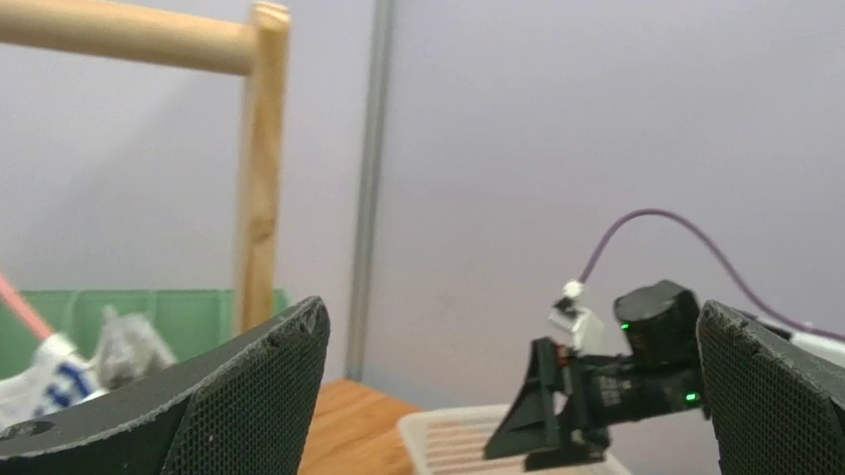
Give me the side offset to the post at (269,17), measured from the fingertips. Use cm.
left by 13.4 cm
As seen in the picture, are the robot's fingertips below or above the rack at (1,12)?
below
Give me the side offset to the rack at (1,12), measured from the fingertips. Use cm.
left by 23.6 cm
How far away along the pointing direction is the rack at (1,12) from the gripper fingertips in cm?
17.8 cm
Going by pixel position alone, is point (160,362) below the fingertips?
yes
